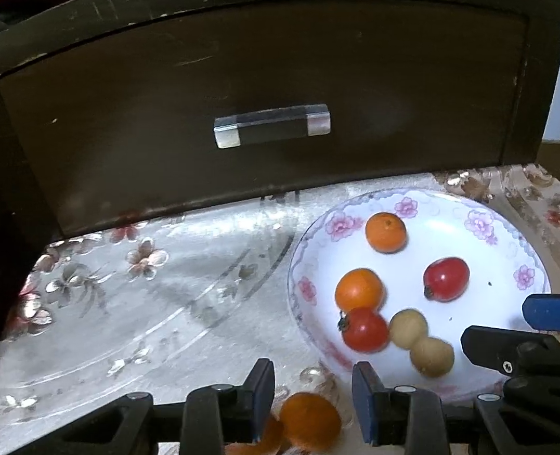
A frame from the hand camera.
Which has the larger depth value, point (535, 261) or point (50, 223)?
point (50, 223)
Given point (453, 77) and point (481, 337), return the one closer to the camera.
point (481, 337)
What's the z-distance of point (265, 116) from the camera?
~29.4 cm
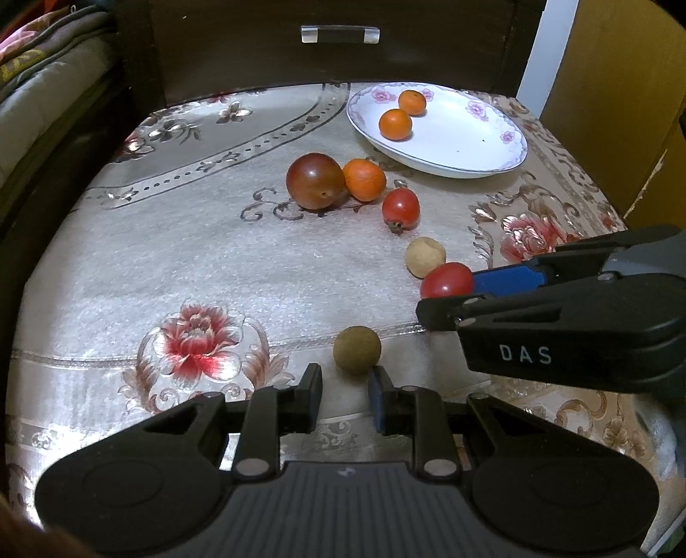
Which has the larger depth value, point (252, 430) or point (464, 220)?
point (464, 220)
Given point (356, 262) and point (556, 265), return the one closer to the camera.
point (556, 265)
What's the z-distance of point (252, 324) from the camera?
~18.2 cm
